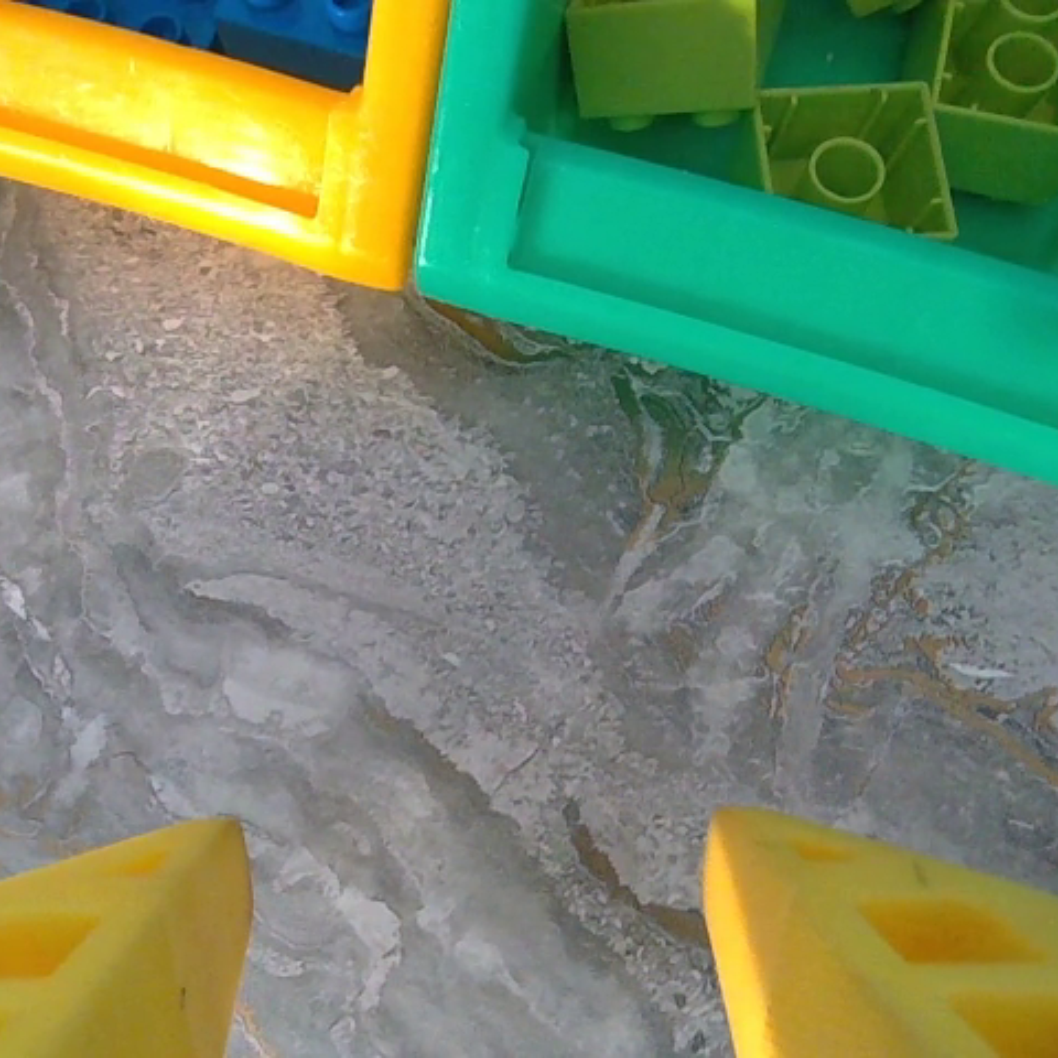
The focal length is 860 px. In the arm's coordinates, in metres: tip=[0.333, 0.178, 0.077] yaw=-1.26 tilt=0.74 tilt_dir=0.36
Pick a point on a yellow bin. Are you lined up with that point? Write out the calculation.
Yellow bin: at (91, 100)
Going straight down, the gripper lands at: (494, 833)
Error right in the picture ~ -0.063 m
Error up in the picture ~ 0.119 m
Picture right, in the arm's axes = (cos(yaw), sin(yaw)) = (cos(-1.26), sin(-1.26)) = (0.306, -0.952)
Picture up, in the arm's axes = (-sin(yaw), cos(yaw)) = (0.952, 0.306)
Move = error right * picture right + error up * picture up = -0.063 * (0.306, -0.952) + 0.119 * (0.952, 0.306) = (0.094, 0.096) m
Goal = tip + move = (0.333, 0.178) + (0.094, 0.096) = (0.427, 0.274) m
Length of the move = sqrt(0.094**2 + 0.096**2) = 0.134 m
Lined up (within 0.02 m)? 0.134 >= 0.02, so no
